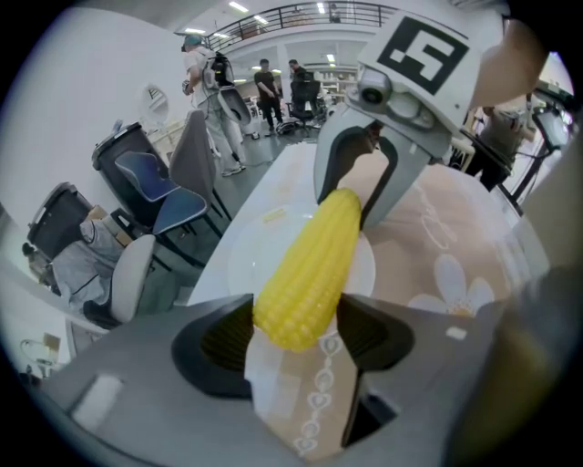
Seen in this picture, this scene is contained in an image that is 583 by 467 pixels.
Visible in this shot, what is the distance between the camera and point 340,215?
114 millimetres

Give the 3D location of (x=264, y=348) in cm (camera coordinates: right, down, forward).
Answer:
(-2.6, 11.3, 10.4)

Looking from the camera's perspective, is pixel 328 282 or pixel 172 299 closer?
pixel 328 282

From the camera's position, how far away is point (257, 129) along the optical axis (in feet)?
11.25

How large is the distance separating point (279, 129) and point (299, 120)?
51.3cm

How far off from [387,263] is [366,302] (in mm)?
106

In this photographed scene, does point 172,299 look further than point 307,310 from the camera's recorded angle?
Yes

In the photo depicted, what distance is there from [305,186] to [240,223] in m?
0.13

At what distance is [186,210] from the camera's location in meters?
0.66

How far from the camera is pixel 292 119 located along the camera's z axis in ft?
9.11

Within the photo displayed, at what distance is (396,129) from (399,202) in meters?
0.16

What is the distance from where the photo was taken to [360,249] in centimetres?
14.7

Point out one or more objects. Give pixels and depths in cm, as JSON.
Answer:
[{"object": "cob", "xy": [308, 264], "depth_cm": 8.9}, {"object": "plate", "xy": [242, 264], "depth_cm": 15.2}]

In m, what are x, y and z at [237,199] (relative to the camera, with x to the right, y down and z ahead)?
(-0.639, -0.349, 1.516)

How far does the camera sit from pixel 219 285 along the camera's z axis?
146 mm

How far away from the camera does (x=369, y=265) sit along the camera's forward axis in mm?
134

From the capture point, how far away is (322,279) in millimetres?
84

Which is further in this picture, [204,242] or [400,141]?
[204,242]
